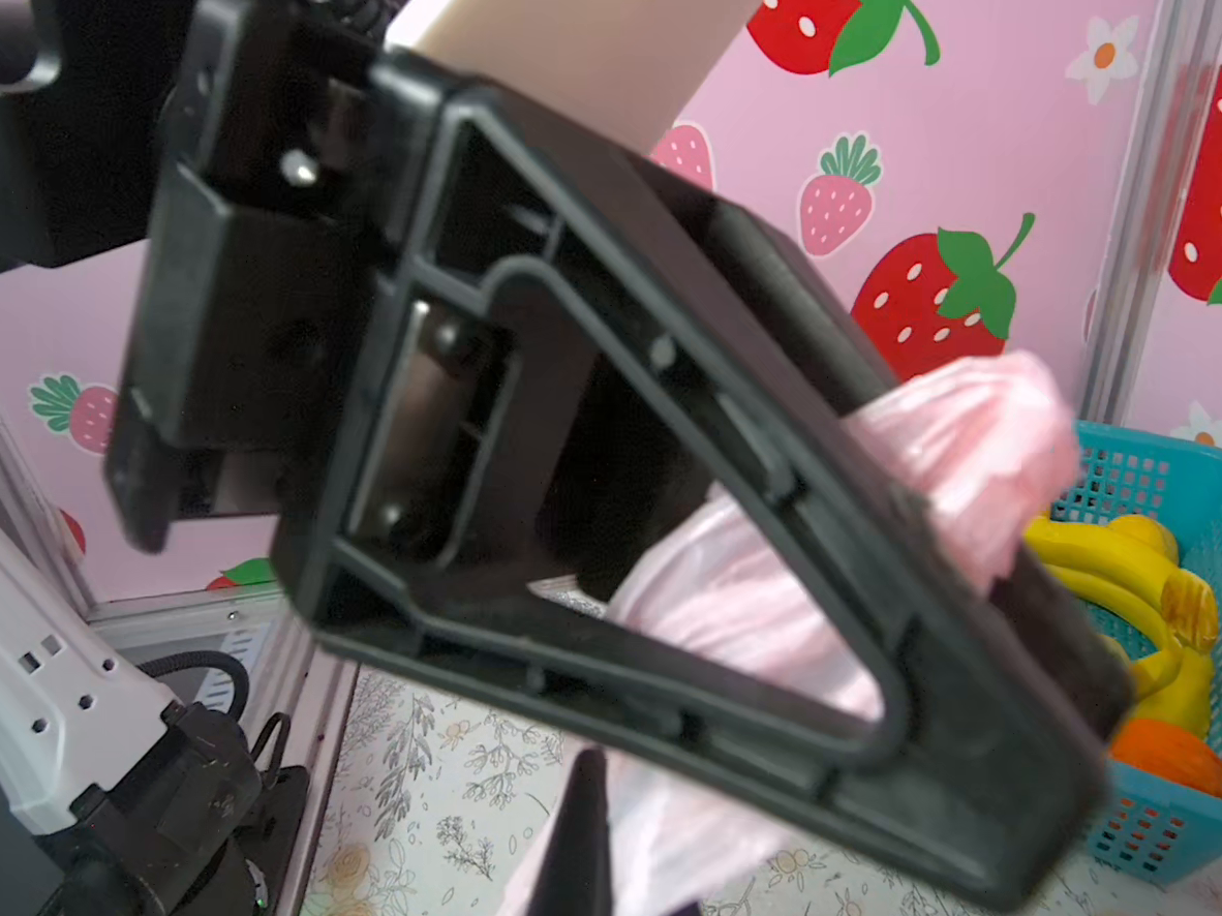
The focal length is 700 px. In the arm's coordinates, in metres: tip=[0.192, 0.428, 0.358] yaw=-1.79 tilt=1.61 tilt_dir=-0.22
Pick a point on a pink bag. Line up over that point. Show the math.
Pink bag: pixel (972, 430)
Where the gripper would land: (604, 792)
Gap right in the image ≈ 0.039 m
Gap up in the image ≈ -0.005 m (as if seen from straight overhead; perspective puts the point's pixel above the landing spot)
Image right, in the arm's axes = (cos(yaw), sin(yaw)) = (cos(-1.79), sin(-1.79)) = (-0.217, -0.976)
Image up, in the arm's axes = (-sin(yaw), cos(yaw)) = (0.976, -0.217)
Move = gap right × image right + gap up × image up = 0.039 × (-0.217, -0.976) + (-0.005) × (0.976, -0.217) = (-0.013, -0.037) m
Goal = tip + move = (0.192, 0.428) + (-0.013, -0.037) = (0.179, 0.391) m
Distance to move = √((-0.013)² + (-0.037)²) = 0.039 m
Lined up before moving (within 0.02 m)? 0.039 ≥ 0.02, so no
